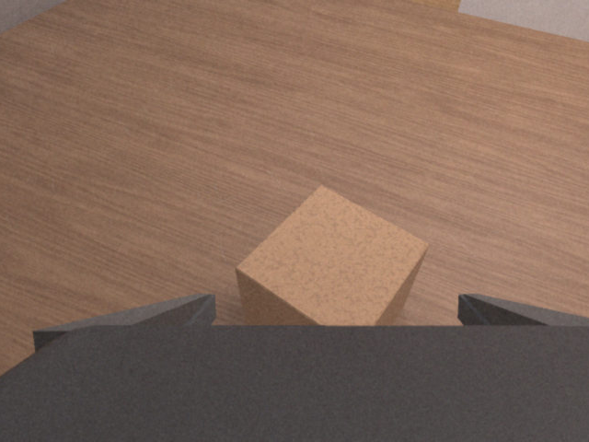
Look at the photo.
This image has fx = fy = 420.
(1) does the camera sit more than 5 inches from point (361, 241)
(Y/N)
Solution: Y
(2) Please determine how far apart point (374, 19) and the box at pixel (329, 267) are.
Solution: 20.1 inches
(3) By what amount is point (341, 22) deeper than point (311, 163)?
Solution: 7.6 inches
